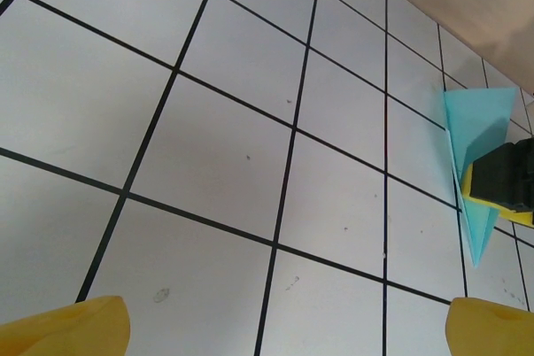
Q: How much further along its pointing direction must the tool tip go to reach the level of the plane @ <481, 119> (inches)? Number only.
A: 12
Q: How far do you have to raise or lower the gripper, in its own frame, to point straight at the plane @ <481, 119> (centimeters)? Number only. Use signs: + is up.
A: -3
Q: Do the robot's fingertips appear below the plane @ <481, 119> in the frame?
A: yes
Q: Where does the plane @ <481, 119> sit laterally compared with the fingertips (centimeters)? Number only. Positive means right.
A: +22
